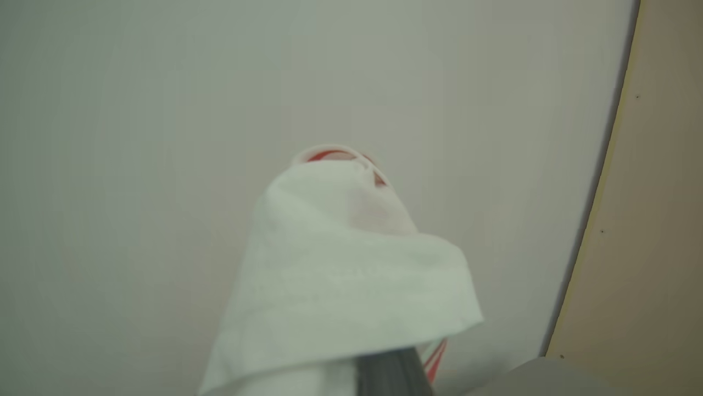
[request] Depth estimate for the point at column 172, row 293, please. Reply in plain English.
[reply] Roughly 27.7 cm from the viewpoint.
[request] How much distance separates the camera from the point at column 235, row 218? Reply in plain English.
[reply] 29.1 cm or so.
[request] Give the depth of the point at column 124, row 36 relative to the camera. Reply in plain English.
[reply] Roughly 21.7 cm from the viewpoint.
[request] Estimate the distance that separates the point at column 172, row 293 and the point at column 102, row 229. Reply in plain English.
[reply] My estimate is 8.9 cm.
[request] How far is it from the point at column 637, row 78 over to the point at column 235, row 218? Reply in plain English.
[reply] roughly 97.2 cm
